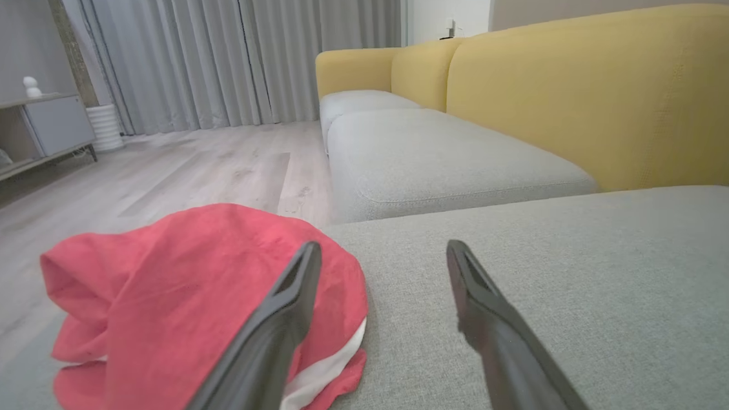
(1) The surface at <261, 140> vs the surface at <523, 206>, which is nearer the lens?
Solution: The surface at <523, 206>
(2) How far is the surface at <162, 19> located from the surface at <663, 163>? Report lengths in m.
Solution: 3.81 m
(3) Which object, the surface at <379, 354> or the surface at <117, 31>, has more distance to the camera?
Solution: The surface at <117, 31>
(4) Camera-to-surface at <443, 10> range? Report lengths in m.
Solution: 2.23 m
(5) What's the spatial distance between the surface at <523, 206> and the surface at <117, 31>? Report lengths in m.
Solution: 3.90 m
